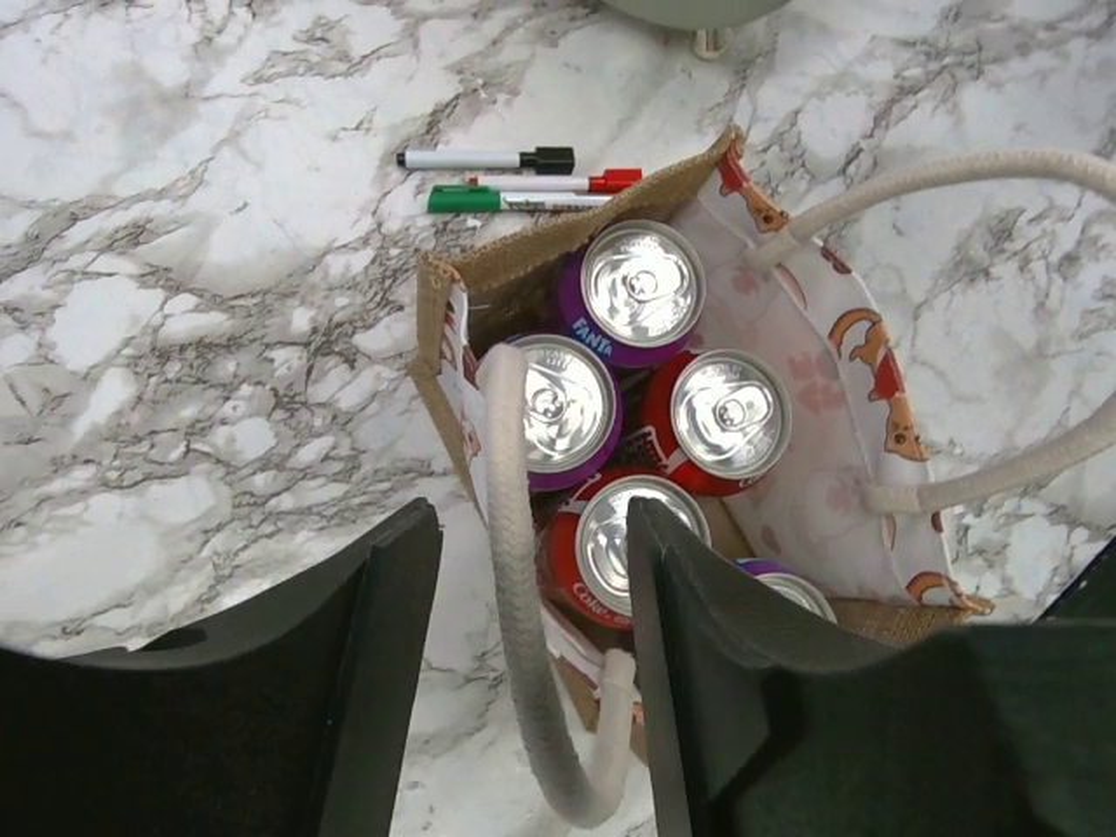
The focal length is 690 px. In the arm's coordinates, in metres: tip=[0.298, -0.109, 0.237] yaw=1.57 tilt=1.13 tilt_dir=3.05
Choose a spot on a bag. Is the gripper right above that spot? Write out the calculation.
Bag: pixel (806, 410)
Spot straight below the gripper: (468, 564)
Offset right in the image: about 0.140 m
Offset up in the image: about 0.061 m
Image right, in the arm's axes = (cos(yaw), sin(yaw)) = (cos(1.57), sin(1.57)) = (0.001, 1.000)
Image up, in the arm's axes = (-sin(yaw), cos(yaw)) = (-1.000, 0.001)
Move = offset right * image right + offset up * image up = 0.140 * (0.001, 1.000) + 0.061 * (-1.000, 0.001) = (-0.061, 0.140) m
Goal = tip + move = (0.298, -0.109) + (-0.061, 0.140) = (0.237, 0.031) m
Distance to move = sqrt((-0.061)^2 + 0.140^2) = 0.153 m
Lined up (within 0.02 m)? 0.153 >= 0.02, so no
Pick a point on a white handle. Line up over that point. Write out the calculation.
White handle: pixel (510, 578)
Spot straight below the gripper: (468, 564)
Offset right in the image: about -0.006 m (measured in the arm's xy plane; from this camera angle, the point appears right of the landing spot)
Offset up in the image: about -0.014 m
Image right, in the arm's axes = (cos(yaw), sin(yaw)) = (cos(1.57), sin(1.57)) = (0.001, 1.000)
Image up, in the arm's axes = (-sin(yaw), cos(yaw)) = (-1.000, 0.001)
Move = offset right * image right + offset up * image up = -0.006 * (0.001, 1.000) + (-0.014) * (-1.000, 0.001) = (0.014, -0.006) m
Goal = tip + move = (0.298, -0.109) + (0.014, -0.006) = (0.312, -0.115) m
Distance to move = sqrt(0.014^2 + (-0.006)^2) = 0.015 m
Lined up before moving (within 0.02 m)? 0.015 < 0.02, so yes
